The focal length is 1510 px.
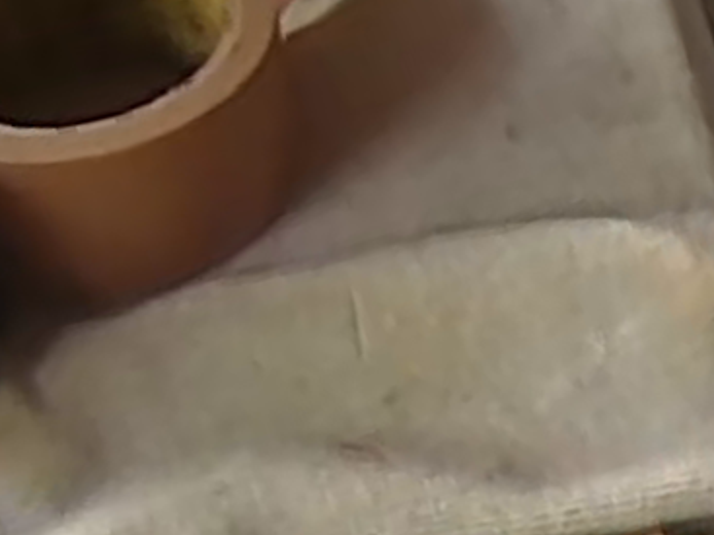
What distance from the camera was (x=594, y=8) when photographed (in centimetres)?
43.0

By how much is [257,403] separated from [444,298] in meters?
0.05

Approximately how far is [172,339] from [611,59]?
0.15 metres

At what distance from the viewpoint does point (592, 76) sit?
41.2cm

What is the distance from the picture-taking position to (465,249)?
0.35 m

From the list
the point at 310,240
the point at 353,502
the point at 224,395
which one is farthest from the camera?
the point at 310,240

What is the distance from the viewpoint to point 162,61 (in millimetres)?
422

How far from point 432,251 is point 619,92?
0.300 feet

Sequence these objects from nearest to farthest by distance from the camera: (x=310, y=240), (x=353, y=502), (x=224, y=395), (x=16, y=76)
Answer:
1. (x=353, y=502)
2. (x=224, y=395)
3. (x=310, y=240)
4. (x=16, y=76)

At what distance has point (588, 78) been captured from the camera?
1.344 feet

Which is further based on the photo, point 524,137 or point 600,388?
point 524,137

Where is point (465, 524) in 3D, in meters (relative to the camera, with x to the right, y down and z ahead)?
(0.022, 0.052, 0.306)

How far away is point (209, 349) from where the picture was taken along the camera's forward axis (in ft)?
1.13

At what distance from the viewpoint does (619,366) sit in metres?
0.34

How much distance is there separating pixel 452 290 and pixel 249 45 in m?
0.07

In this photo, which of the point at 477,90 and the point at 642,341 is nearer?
the point at 642,341

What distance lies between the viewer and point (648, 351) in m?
0.34

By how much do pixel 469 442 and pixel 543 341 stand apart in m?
0.03

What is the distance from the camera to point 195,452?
13.06 inches

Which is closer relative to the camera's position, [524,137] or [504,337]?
[504,337]

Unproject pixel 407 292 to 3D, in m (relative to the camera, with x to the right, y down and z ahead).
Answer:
(0.012, 0.006, 0.344)

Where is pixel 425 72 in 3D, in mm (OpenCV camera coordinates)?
(19, -53, 411)

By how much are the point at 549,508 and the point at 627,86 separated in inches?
5.77
